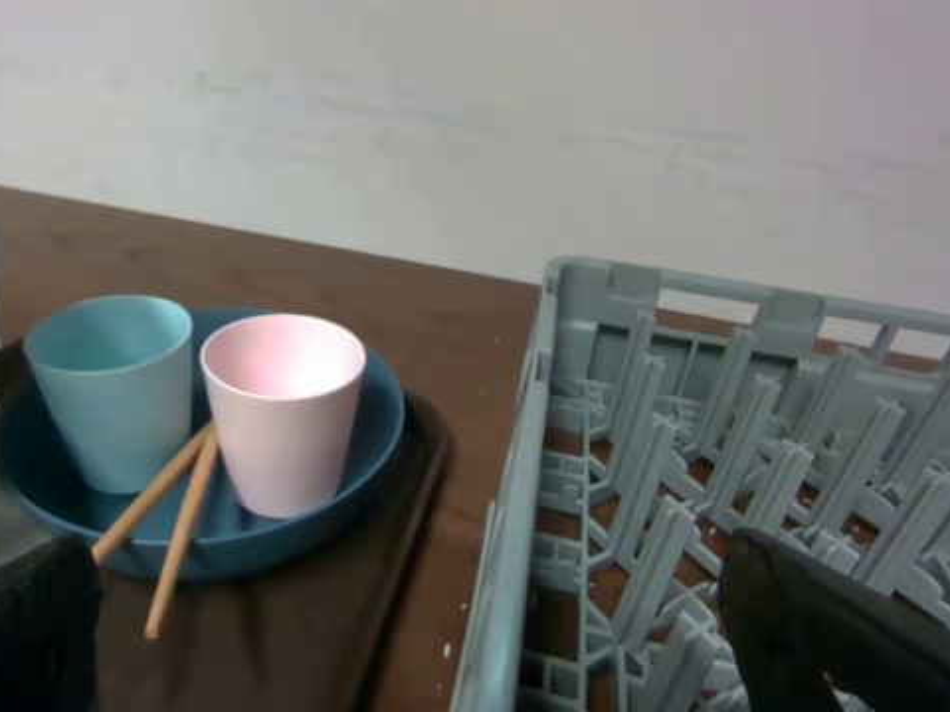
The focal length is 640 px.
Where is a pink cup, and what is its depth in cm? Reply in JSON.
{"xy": [284, 358], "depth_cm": 32.7}
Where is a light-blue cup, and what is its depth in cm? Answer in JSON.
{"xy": [111, 347], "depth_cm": 33.3}
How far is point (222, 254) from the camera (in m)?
0.617
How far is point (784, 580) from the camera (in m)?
0.080
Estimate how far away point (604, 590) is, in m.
0.293
